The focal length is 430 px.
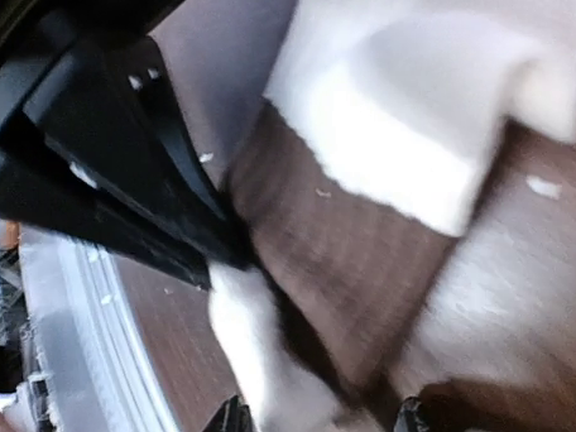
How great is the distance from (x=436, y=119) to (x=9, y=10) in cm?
9.4

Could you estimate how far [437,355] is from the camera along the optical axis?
0.089m

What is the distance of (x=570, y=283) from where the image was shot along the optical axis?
67 mm

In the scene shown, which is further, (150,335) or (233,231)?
(150,335)

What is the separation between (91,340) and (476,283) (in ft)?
1.030

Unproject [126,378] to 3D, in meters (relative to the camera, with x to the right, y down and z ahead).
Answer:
(-0.106, 0.107, 0.255)

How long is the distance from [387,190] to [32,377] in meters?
0.788

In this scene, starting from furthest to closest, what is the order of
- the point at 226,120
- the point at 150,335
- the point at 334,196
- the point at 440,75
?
the point at 150,335 → the point at 226,120 → the point at 334,196 → the point at 440,75

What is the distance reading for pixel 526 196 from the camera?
7.3cm

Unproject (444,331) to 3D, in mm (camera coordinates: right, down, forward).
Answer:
(34, 26, 88)

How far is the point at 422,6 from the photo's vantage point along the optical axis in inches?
3.36

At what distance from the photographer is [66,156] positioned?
0.086 metres

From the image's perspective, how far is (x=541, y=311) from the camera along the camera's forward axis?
7.1cm

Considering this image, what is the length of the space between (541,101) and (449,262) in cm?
3.9

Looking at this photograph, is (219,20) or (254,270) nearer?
(254,270)

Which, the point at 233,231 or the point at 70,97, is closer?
the point at 70,97

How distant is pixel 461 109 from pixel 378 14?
0.119ft

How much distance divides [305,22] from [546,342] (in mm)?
103

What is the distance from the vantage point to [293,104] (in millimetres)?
117

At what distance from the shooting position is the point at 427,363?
9.1cm

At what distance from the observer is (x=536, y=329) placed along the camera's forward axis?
0.072m

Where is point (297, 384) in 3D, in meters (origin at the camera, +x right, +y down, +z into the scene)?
(0.002, 0.045, 0.108)

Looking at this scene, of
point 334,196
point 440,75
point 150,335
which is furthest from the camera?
point 150,335
